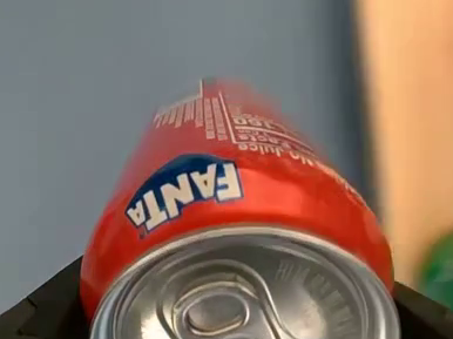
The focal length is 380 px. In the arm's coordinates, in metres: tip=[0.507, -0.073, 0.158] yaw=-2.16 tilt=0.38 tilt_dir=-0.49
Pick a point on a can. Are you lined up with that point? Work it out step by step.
Can: at (238, 280)
Where the gripper would land: (226, 277)
Gap right in the image ≈ 0.000 m
Gap up in the image ≈ 0.006 m
Image right, in the arm's axes = (cos(yaw), sin(yaw)) = (cos(-2.16), sin(-2.16)) = (-0.556, -0.831)
Image up, in the arm's axes = (-sin(yaw), cos(yaw)) = (0.831, -0.556)
Move = gap right × image right + gap up × image up = 0.000 × (-0.556, -0.831) + 0.006 × (0.831, -0.556) = (0.005, -0.003) m
Target = tip + move = (0.507, -0.073) + (0.005, -0.003) = (0.512, -0.076) m
Length of the move = √(0.005² + (-0.003)²) = 0.006 m
Lined up (within 0.02 m)? 0.006 < 0.02, so yes
